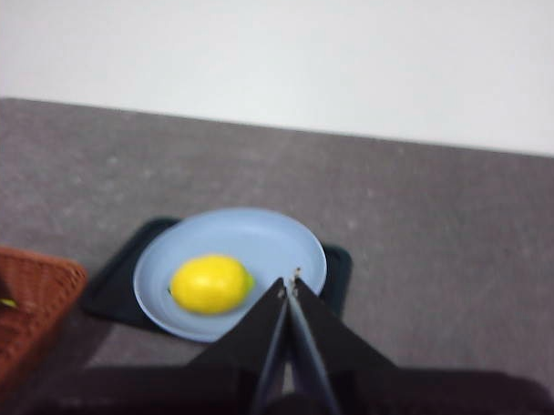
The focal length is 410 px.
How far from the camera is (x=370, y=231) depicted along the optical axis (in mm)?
537

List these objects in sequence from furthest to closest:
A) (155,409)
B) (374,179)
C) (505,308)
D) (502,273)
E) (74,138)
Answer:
(74,138) > (374,179) > (502,273) > (505,308) > (155,409)

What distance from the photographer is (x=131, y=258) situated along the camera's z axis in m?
0.495

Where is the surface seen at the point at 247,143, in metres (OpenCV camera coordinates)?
(-0.054, -0.118, 0.755)

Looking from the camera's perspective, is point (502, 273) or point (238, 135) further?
point (238, 135)

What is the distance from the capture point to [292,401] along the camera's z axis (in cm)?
8.7

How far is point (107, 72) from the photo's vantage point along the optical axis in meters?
0.850

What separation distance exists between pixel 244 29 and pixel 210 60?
3.63 inches

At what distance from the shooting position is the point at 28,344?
333mm

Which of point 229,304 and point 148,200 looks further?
point 148,200

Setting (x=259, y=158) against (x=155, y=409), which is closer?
(x=155, y=409)

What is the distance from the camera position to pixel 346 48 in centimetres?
69.6

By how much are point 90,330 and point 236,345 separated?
383mm

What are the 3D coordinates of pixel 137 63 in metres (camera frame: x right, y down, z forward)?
(-0.274, -0.284, 0.821)

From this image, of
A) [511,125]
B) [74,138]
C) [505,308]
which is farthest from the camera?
[74,138]

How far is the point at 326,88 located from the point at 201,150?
0.823 feet

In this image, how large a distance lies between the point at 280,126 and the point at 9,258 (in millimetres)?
521

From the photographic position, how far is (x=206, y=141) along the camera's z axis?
2.493ft

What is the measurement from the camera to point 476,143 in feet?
2.373

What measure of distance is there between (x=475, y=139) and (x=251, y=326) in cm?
73.3

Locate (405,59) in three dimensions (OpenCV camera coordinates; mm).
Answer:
(214, -246, 679)

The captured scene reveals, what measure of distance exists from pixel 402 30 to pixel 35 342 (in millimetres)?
642

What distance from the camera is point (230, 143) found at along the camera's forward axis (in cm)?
75.2
